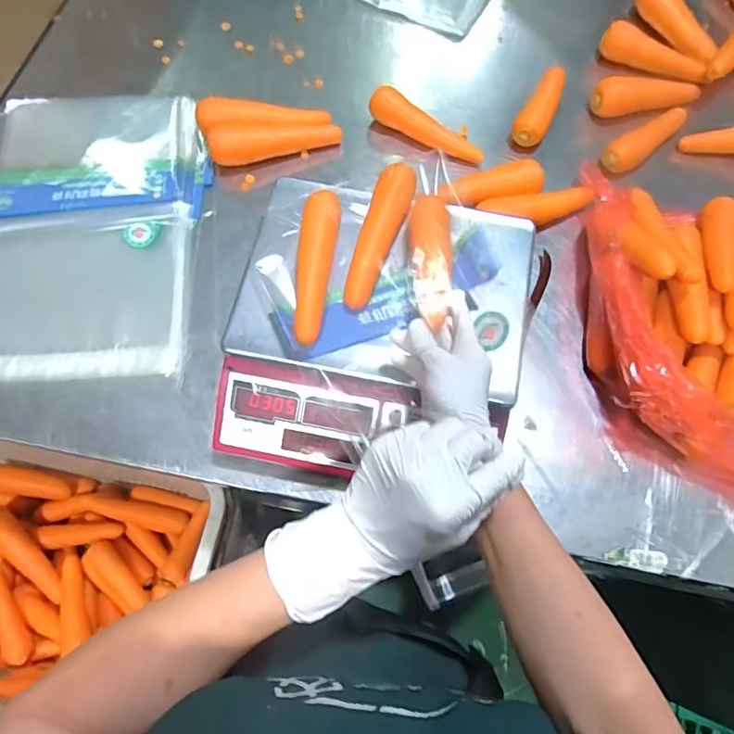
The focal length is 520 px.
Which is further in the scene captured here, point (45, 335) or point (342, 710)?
point (45, 335)

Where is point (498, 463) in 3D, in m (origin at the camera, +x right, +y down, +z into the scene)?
(0.079, 0.058, 0.311)

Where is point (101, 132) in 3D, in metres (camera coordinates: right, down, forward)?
(-0.396, -0.351, 0.772)

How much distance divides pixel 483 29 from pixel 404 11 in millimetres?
137

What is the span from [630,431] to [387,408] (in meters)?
0.300

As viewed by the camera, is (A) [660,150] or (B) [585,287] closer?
(B) [585,287]

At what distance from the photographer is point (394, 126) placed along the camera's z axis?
0.723m

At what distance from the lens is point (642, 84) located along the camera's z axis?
74.5 centimetres

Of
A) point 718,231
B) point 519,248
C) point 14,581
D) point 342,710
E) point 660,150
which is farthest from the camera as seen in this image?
point 14,581

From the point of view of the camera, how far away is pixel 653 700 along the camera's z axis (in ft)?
1.040

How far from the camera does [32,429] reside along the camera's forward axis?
1.924 ft

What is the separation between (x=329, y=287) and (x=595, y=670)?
38.9 cm

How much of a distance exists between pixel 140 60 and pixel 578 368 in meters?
0.785

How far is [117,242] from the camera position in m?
0.665

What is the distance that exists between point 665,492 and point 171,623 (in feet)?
1.712

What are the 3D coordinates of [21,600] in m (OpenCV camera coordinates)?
(-0.579, 0.391, 0.868)

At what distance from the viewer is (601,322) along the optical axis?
2.006ft

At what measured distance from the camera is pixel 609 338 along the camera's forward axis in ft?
1.964

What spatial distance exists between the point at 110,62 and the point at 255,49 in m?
0.222

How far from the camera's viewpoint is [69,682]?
0.996 feet

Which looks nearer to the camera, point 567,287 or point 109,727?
point 109,727

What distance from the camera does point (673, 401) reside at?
0.526 metres

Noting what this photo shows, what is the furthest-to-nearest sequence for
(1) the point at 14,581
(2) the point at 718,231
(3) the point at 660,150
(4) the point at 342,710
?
(1) the point at 14,581, (3) the point at 660,150, (2) the point at 718,231, (4) the point at 342,710
